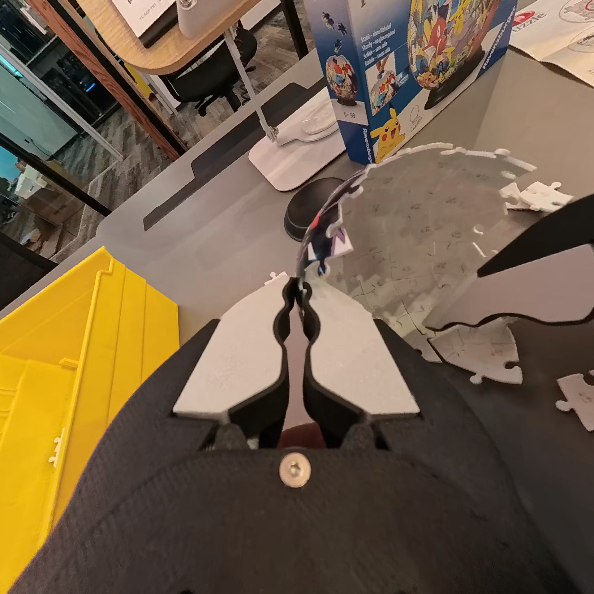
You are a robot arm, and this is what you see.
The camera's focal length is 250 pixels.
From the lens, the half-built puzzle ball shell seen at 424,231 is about 15.9 cm away.
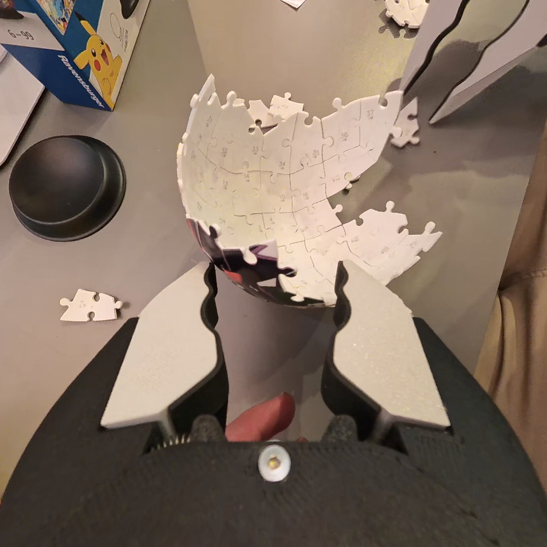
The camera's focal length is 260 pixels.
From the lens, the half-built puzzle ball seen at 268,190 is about 18.5 cm away.
